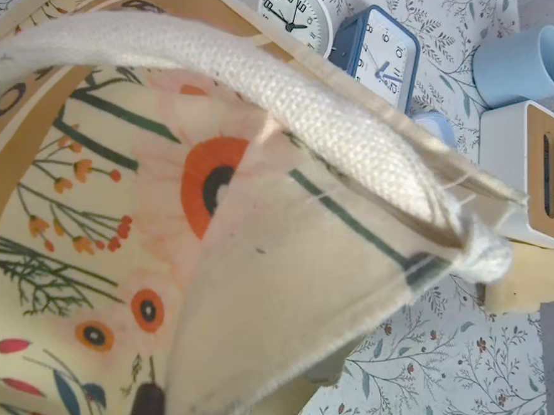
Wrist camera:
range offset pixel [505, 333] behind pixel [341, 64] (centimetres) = 19.4
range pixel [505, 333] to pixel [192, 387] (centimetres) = 70.6
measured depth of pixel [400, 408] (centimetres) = 56.3
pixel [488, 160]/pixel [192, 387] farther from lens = pixel [488, 160]
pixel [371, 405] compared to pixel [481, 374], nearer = pixel [371, 405]
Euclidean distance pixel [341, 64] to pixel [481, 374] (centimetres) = 42.9
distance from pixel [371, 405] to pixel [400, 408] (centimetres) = 4.7
